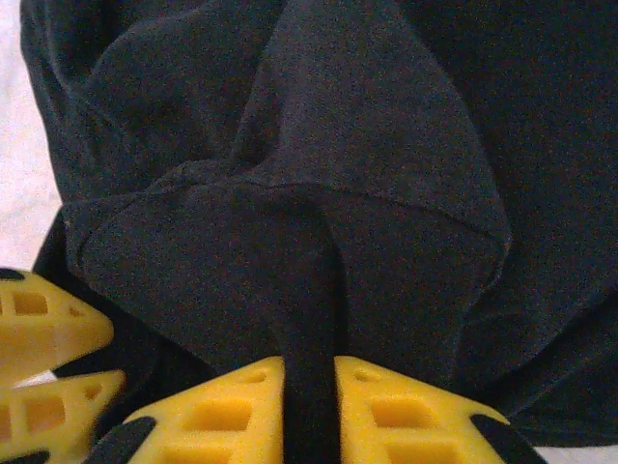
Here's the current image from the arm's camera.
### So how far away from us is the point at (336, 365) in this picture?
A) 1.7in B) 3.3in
B

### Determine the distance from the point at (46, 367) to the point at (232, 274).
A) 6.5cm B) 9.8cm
B

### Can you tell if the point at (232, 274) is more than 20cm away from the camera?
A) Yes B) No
B

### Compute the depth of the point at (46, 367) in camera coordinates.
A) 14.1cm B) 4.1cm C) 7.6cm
A

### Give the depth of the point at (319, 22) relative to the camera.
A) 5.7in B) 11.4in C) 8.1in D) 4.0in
D

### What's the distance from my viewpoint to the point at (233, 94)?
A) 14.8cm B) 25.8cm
A

